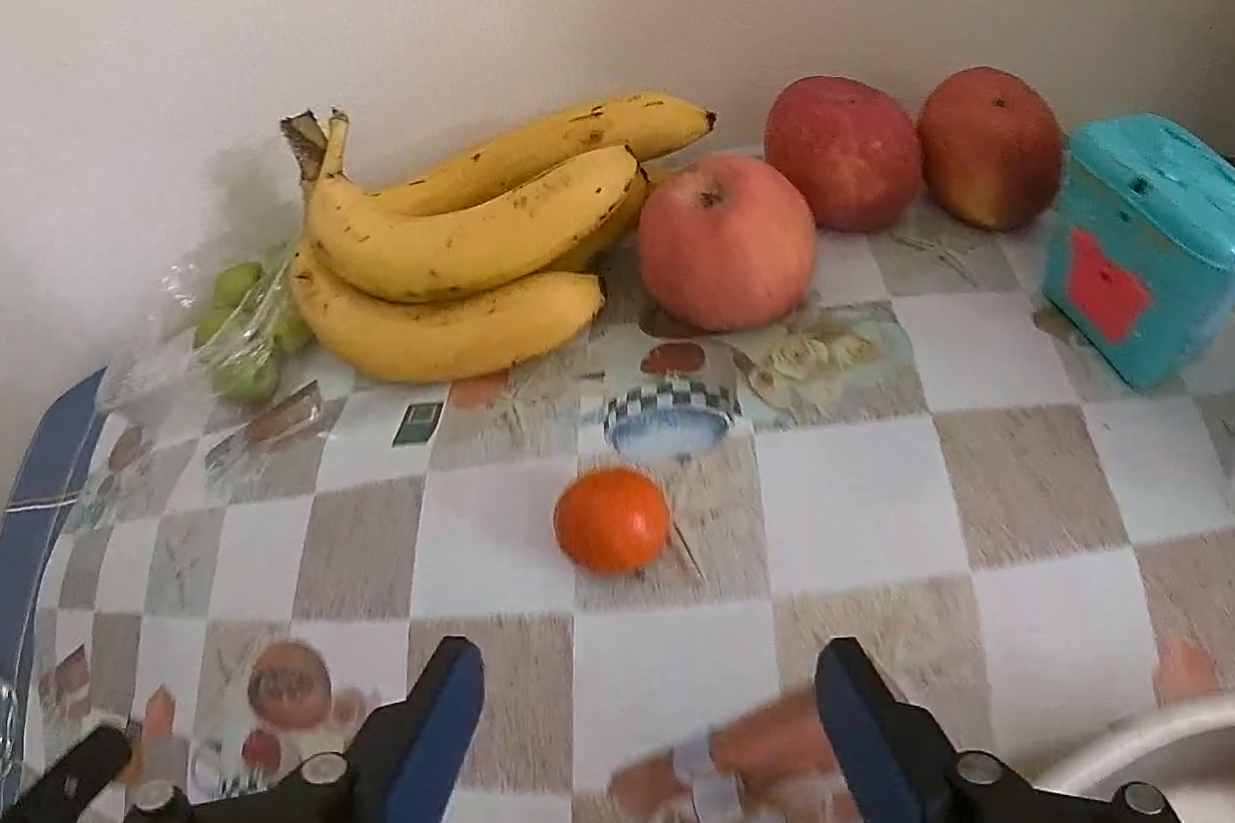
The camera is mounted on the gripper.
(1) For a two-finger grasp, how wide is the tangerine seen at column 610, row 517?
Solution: roughly 3.7 cm
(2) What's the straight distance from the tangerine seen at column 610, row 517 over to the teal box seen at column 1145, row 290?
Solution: roughly 20.9 cm
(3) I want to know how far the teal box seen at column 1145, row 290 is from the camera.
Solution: roughly 15.8 cm
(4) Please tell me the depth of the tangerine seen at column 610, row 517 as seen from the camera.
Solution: roughly 18.7 cm
